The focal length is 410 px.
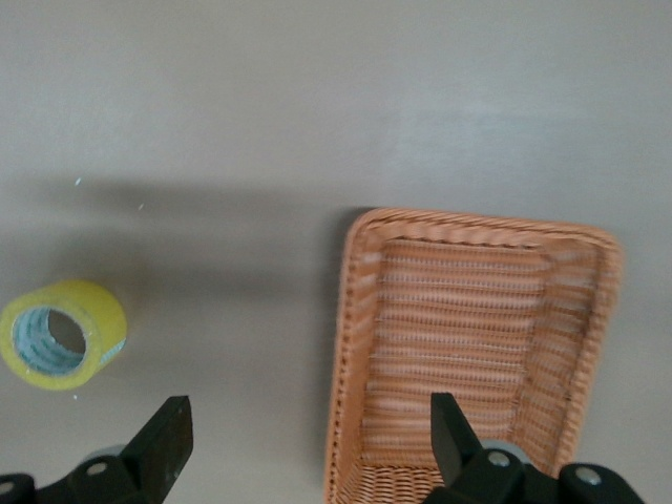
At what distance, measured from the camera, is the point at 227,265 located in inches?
17.10

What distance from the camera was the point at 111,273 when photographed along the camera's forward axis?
443mm

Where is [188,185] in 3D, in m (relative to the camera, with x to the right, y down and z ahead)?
(-0.155, -0.070, 0.417)

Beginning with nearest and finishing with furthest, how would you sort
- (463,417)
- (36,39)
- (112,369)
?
(463,417)
(36,39)
(112,369)

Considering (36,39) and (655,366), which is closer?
(36,39)

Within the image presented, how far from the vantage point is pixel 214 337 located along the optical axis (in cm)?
45.3

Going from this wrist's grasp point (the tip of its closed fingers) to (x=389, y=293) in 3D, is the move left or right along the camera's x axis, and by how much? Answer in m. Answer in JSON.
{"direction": "right", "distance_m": 0.064}

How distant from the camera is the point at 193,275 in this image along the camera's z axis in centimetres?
43.9

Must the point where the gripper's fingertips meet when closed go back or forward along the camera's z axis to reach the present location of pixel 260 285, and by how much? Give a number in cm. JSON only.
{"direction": "forward", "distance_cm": 27.3}

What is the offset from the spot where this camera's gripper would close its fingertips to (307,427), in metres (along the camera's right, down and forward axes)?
(-0.026, 0.143, 0.308)

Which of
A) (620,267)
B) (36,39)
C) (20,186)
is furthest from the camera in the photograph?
(20,186)

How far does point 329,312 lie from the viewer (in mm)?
440

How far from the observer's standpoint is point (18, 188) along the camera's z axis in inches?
16.72

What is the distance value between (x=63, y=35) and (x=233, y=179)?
21.1cm

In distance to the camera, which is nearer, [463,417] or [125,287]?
[463,417]

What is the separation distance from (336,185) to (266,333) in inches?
7.06

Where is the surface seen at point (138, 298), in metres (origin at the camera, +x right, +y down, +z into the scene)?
(-0.222, 0.050, 0.448)

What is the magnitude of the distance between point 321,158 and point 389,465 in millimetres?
359

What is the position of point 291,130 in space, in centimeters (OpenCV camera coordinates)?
(-4.7, -12.2, 40.1)

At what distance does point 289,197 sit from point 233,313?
0.466ft

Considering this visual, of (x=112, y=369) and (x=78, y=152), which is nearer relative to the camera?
(x=78, y=152)

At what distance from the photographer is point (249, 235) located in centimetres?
42.6

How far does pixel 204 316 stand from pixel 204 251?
0.074m

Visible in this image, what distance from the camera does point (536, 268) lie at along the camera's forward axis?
0.417 m

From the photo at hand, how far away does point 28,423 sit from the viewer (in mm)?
488

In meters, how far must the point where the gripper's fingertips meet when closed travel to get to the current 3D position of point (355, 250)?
0.215

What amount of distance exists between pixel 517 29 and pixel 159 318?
468 mm
